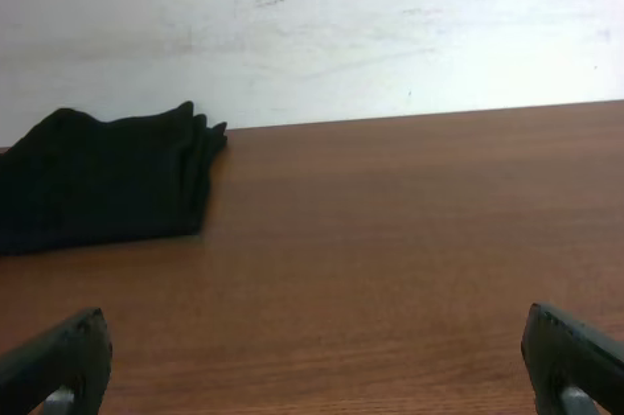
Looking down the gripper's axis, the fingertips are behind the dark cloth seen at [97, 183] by 0.349 metres.
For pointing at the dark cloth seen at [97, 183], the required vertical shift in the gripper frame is down.
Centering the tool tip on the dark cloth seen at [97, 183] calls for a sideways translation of 0.246 metres to the left.
